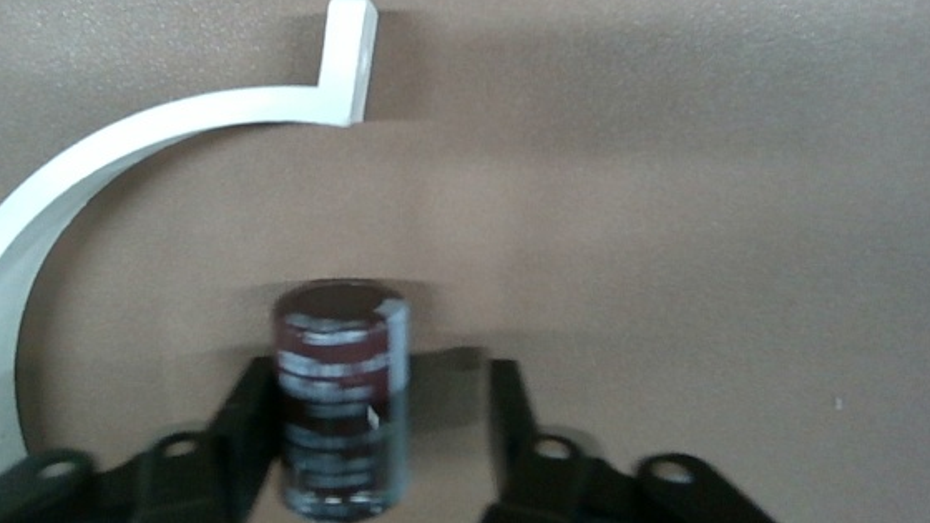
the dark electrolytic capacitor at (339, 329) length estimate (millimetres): 52
